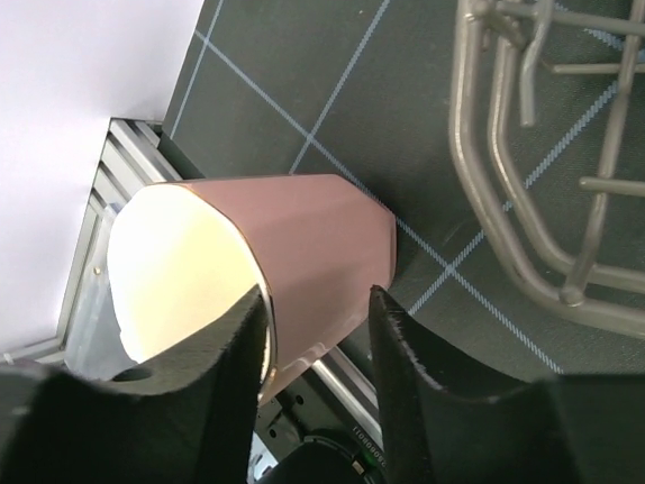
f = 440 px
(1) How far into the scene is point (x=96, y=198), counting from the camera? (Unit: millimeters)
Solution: 393
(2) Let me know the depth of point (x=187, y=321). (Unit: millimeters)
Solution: 178
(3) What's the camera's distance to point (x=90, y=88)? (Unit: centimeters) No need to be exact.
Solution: 32
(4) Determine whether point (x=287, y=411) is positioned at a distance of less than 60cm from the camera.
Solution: Yes
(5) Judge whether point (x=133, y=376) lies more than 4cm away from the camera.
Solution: Yes
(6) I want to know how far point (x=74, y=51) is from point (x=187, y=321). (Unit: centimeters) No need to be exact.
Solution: 23
